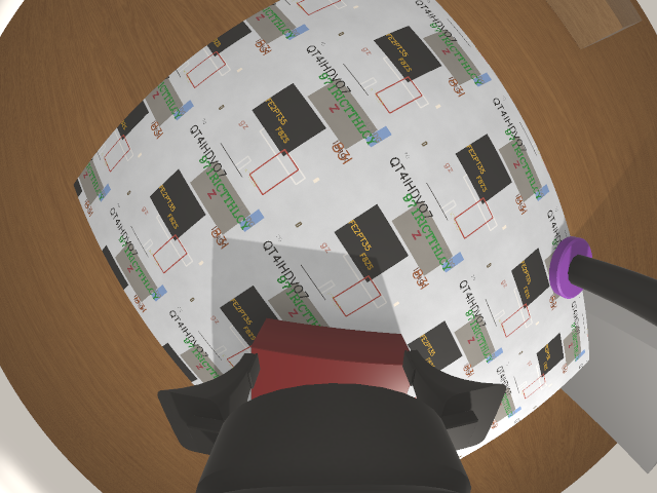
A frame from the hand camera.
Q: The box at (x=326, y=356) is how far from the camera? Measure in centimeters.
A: 24.2cm.
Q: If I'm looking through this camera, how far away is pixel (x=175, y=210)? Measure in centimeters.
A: 28.7cm.
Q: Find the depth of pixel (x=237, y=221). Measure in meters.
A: 0.289m.
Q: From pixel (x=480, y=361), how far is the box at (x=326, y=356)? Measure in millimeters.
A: 233mm.
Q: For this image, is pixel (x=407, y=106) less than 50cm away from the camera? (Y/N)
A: Y.
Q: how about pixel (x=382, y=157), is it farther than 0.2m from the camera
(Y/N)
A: Y.
